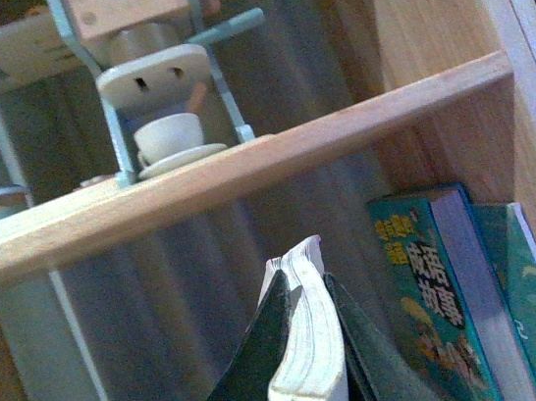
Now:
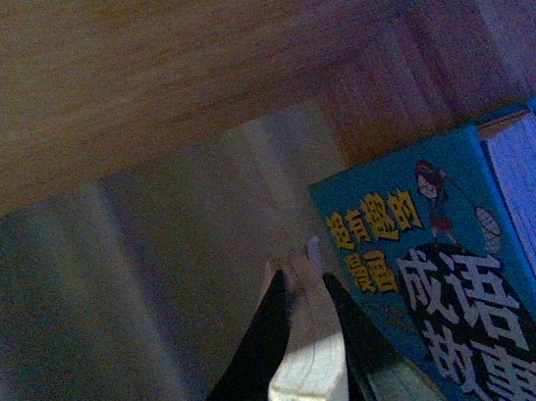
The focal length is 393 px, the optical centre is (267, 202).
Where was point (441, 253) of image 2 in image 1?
[421, 245]
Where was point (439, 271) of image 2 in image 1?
[421, 253]
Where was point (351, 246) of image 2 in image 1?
[387, 239]
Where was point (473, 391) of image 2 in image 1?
[438, 312]
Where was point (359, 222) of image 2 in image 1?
[390, 226]
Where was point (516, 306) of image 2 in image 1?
[443, 268]
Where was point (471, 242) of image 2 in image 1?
[428, 241]
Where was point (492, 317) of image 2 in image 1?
[438, 273]
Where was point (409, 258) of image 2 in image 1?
[411, 247]
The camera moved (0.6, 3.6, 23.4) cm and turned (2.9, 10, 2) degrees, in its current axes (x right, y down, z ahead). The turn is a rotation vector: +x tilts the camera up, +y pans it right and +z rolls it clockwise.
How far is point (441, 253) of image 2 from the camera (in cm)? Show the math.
Match in image 1: (421, 245)
Lens distortion: small
Without the rotation = (421, 245) rotated by (-2.9, -10, -2) degrees = (349, 259)
Shift in x = 349 - 441 = -92 px
Pixels from centre = 349 - 267 = 82 px
Depth = (focal length * move right - pixels from centre * move ahead) / shift = (393 * 0.6 - 82 * 23.4) / (-92) = (235.8 - 1918.8) / (-92) = -1683 / (-92) = 18.3 cm
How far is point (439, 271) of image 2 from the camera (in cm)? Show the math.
Match in image 1: (421, 253)
Lens distortion: small
Without the rotation = (421, 253) rotated by (-2.9, -10, -2) degrees = (349, 266)
Shift in x = 349 - 439 = -90 px
Pixels from centre = 349 - 267 = 82 px
Depth = (focal length * move right - pixels from centre * move ahead) / shift = (393 * 0.6 - 82 * 23.4) / (-90) = (235.8 - 1918.8) / (-90) = -1683 / (-90) = 18.7 cm
